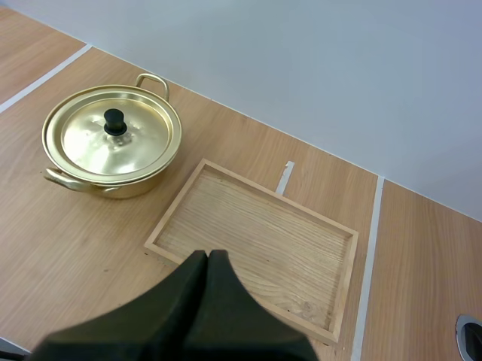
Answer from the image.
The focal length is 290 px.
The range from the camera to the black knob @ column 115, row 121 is 355 mm.
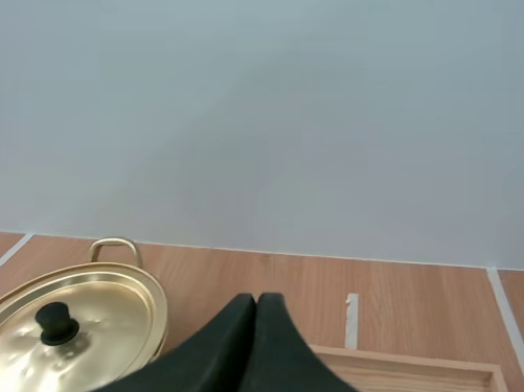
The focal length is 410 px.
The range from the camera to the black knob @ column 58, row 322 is 308 mm.
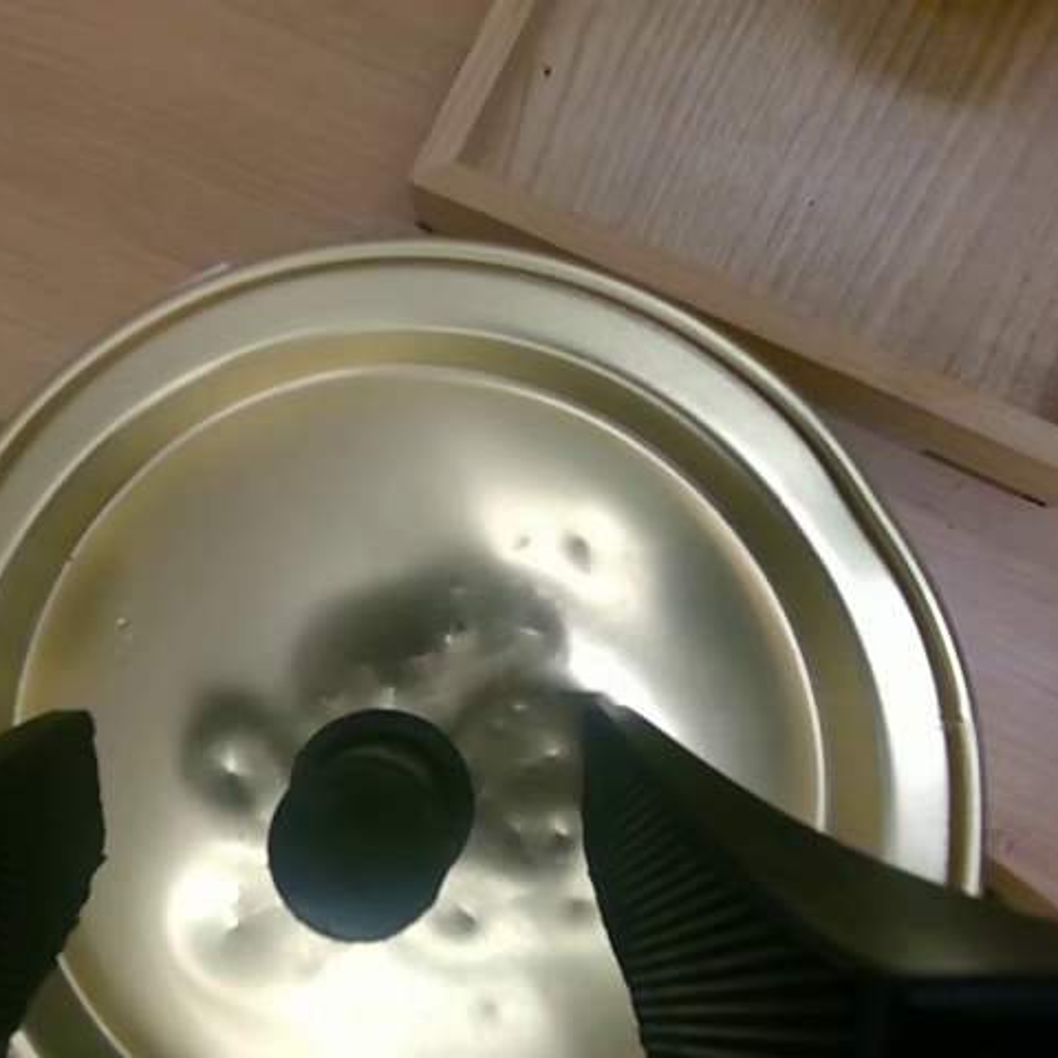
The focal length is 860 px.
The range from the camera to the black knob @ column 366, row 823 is 105 mm.
